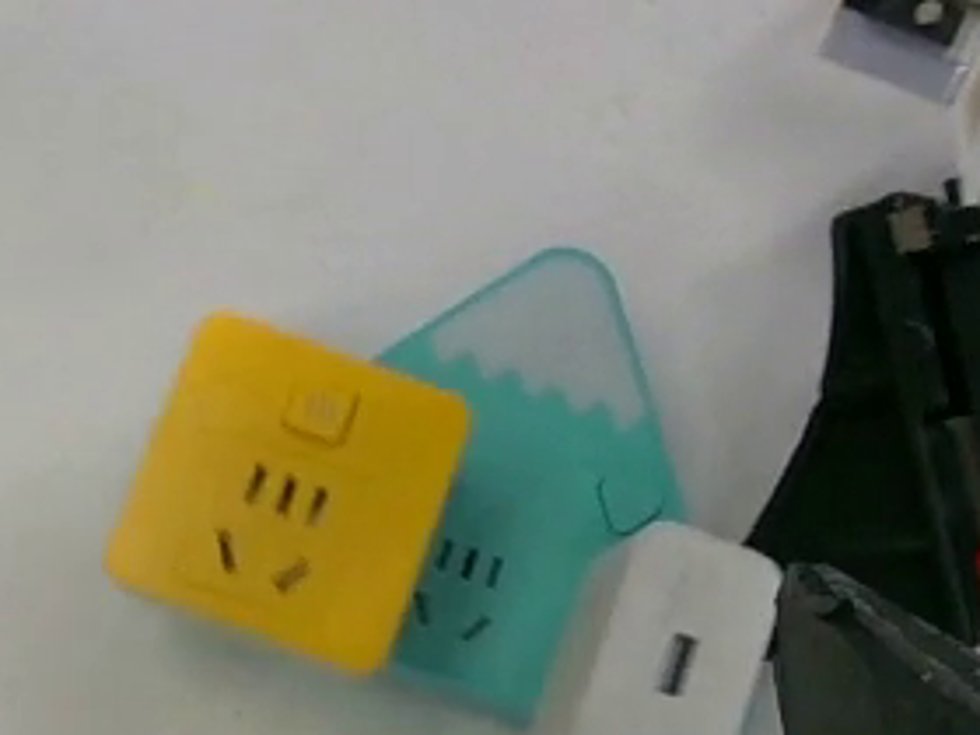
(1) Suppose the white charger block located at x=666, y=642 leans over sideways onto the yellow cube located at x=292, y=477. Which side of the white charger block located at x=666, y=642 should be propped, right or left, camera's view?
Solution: Left
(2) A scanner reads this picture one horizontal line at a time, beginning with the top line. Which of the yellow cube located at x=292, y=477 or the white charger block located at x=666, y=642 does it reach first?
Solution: The yellow cube
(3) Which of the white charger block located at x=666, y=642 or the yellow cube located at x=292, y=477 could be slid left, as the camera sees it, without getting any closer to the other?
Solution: The yellow cube
